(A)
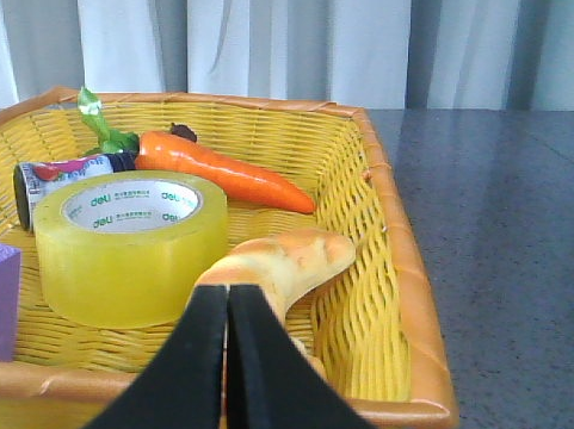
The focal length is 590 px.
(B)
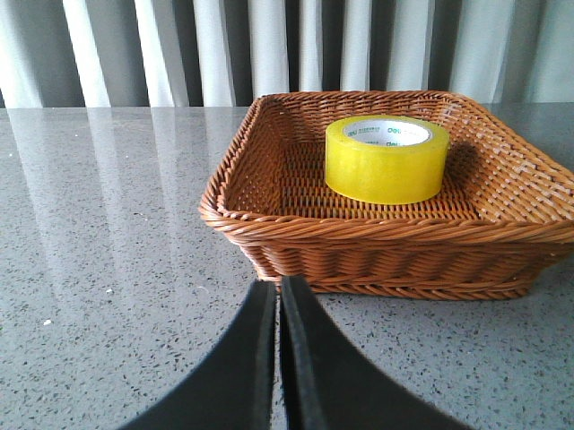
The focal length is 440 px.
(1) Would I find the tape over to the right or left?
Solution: Right.
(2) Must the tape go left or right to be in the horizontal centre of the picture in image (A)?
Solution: Right.
